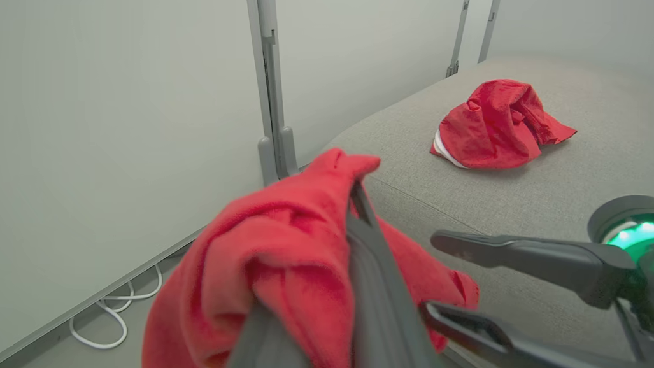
Question: From where this photo was taken, how far away is pixel (x=148, y=211) in centimetres? Round it.
Answer: 67 centimeters

Question: Depth reading at pixel (x=113, y=39) in centimetres? Round it.
Answer: 49 centimeters

Question: what depth is pixel (x=460, y=248) at
Give it in centimetres. Round it.
Answer: 15 centimeters

